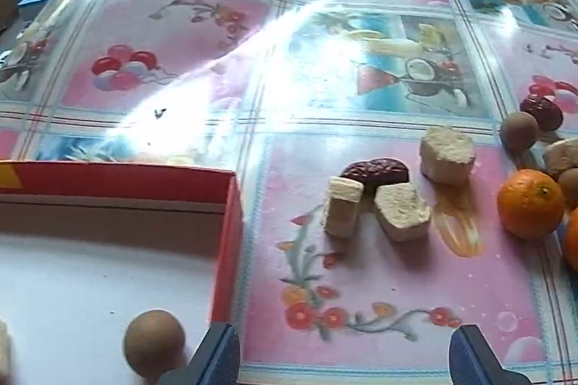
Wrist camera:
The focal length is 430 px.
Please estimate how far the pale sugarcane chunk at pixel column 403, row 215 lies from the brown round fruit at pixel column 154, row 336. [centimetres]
11.5
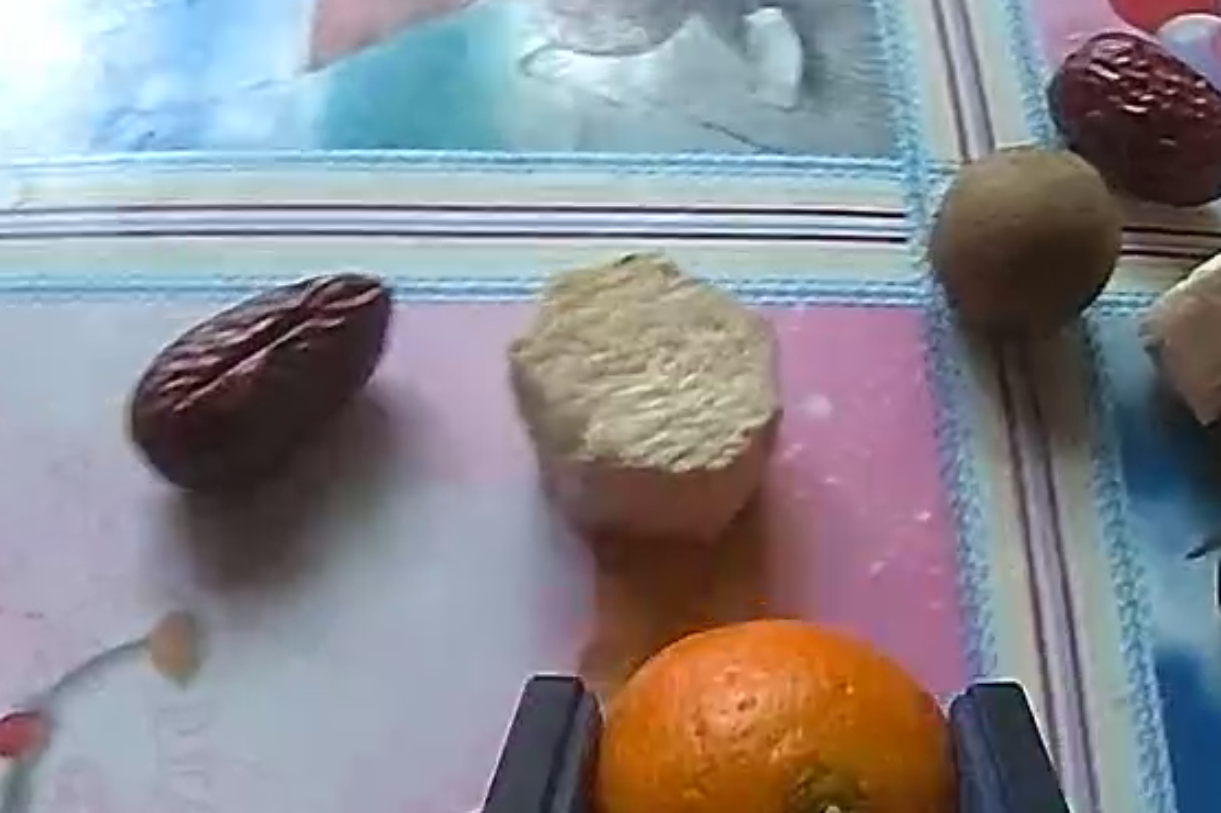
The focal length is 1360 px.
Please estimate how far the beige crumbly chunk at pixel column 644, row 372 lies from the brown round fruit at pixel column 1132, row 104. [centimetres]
7.8
